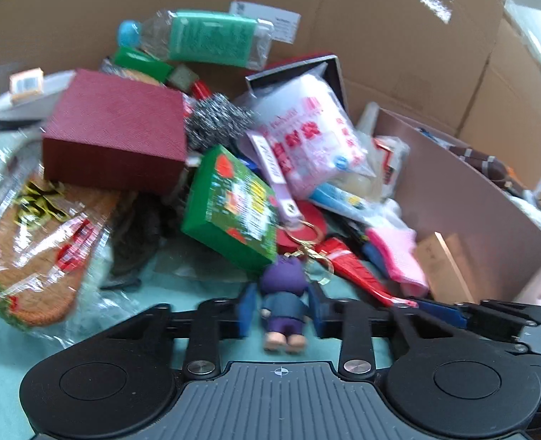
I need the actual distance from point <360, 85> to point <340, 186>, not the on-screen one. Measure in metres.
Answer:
0.186 m or so.
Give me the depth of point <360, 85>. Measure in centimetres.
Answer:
That's 31.4 cm.
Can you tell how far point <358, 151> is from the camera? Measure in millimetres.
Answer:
213 mm, roughly.
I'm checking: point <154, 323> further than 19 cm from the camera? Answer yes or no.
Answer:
No
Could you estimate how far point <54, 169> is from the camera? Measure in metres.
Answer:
It's roughly 0.103 m from the lens.
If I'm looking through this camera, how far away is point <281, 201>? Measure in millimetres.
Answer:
It's roughly 217 mm from the lens.
